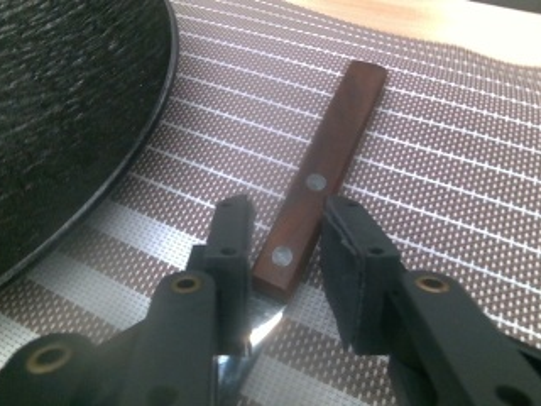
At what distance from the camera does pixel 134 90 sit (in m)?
0.123

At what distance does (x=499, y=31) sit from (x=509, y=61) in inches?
1.05

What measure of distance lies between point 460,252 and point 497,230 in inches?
0.60

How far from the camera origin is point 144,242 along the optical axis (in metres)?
0.114

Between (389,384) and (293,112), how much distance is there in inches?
3.79

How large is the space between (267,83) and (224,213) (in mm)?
82

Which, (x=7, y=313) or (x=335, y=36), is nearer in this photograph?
(x=7, y=313)

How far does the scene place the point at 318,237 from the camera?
9.6 cm

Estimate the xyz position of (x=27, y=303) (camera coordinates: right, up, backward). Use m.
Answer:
(-0.071, -0.030, -0.104)

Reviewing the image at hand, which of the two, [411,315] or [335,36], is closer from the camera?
[411,315]

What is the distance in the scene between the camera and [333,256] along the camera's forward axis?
8.5 centimetres

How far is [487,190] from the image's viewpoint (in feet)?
0.405

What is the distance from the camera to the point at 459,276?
0.357 feet

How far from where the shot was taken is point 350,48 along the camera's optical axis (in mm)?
167

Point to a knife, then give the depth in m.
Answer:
[322, 175], 0.102 m

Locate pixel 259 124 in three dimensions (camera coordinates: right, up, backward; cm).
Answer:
(-0.4, 3.0, -13.9)

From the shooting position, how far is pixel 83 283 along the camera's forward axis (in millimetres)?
107

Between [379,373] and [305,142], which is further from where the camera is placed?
[305,142]
